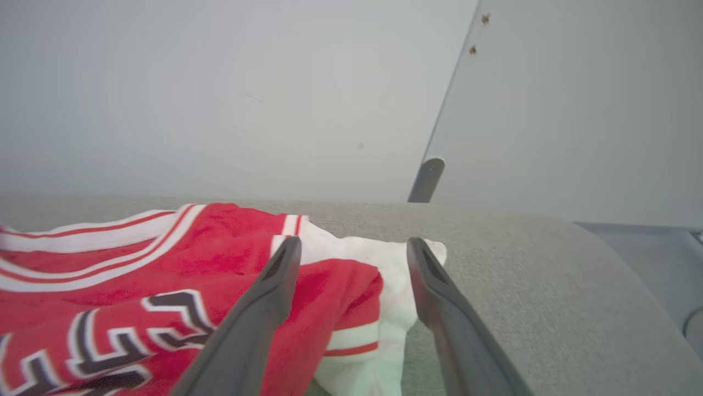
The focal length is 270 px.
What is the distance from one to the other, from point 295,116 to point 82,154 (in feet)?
0.95

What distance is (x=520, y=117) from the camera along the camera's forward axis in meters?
0.42

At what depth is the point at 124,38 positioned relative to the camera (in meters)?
0.27

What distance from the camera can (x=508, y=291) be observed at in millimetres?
209

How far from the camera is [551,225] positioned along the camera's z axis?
268 mm

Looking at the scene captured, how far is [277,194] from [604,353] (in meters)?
0.41

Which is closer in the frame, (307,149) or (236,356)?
(236,356)

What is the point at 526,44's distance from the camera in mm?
345

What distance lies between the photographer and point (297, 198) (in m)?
0.45

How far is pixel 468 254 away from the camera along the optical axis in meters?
0.23

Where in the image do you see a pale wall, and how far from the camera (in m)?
(274,82), 0.323 m

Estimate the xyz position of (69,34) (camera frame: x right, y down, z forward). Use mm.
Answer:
(-287, -167, 262)

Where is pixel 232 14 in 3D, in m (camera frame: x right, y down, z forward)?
(-0.119, -0.185, 0.271)

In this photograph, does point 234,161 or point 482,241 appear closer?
point 482,241

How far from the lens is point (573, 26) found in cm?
33.6

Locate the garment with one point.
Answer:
(208,259)

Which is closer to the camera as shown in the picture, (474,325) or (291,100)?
(474,325)

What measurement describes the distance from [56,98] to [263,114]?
0.774 feet

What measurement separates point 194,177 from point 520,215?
1.391 feet
